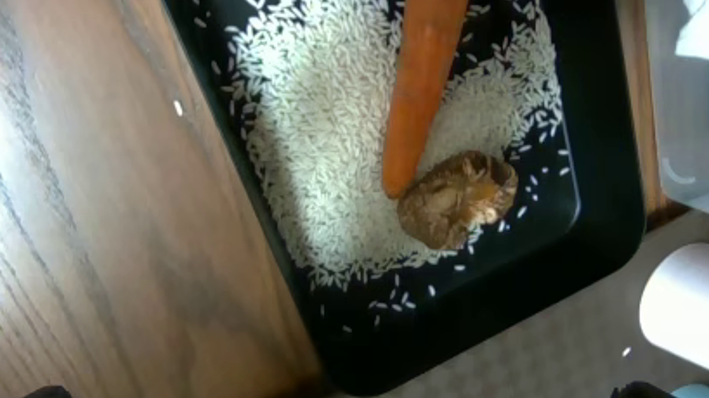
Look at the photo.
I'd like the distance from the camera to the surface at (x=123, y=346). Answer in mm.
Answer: 269 millimetres
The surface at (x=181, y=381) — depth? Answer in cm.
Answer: 28.4 centimetres
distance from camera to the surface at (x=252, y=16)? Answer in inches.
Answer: 9.6 inches
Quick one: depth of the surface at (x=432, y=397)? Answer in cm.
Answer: 33.4 centimetres
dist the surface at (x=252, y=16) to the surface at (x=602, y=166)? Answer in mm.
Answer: 200 millimetres
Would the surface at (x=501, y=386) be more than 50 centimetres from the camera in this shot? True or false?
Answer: false
